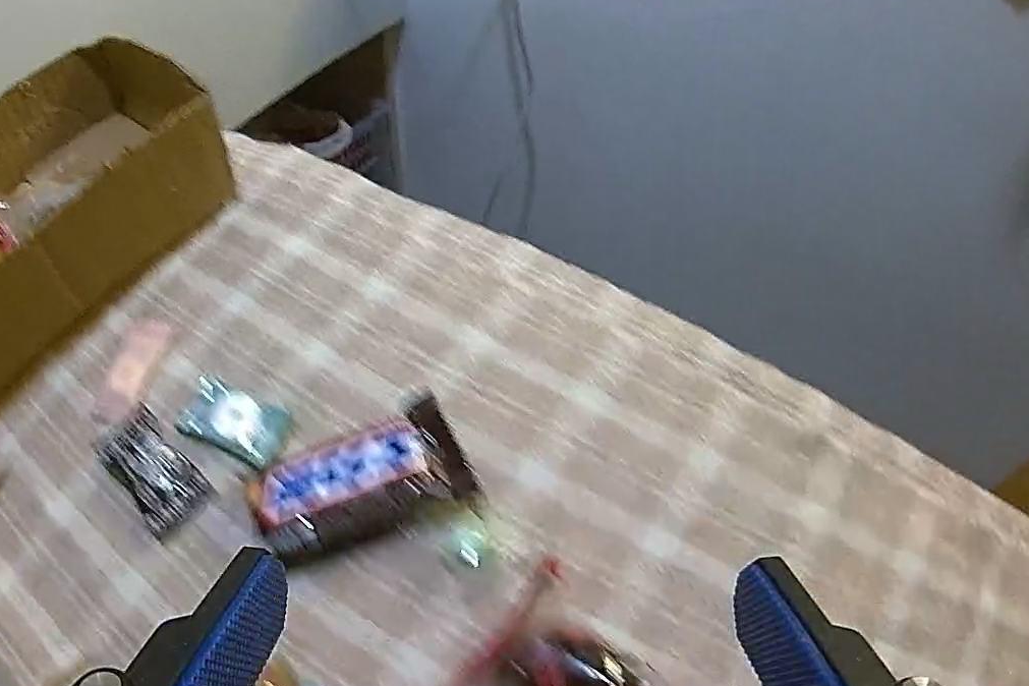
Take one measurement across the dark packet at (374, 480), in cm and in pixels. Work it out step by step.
True span ≈ 7.0 cm
Edges: (261, 531), (457, 444)
Span in pixels = sqrt((457 - 261)^2 + (531 - 444)^2) = 214 px
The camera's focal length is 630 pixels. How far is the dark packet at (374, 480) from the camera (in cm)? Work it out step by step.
Depth = focal length * true span / span in pixels = 630 * 7.0 / 214 = 20.6 cm
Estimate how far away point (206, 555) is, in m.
0.197
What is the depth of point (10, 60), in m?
0.290
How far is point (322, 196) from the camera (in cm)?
28.8
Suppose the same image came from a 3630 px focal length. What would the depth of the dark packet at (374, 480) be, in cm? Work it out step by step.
Depth = focal length * true span / span in pixels = 3630 * 7.0 / 214 = 118.7 cm
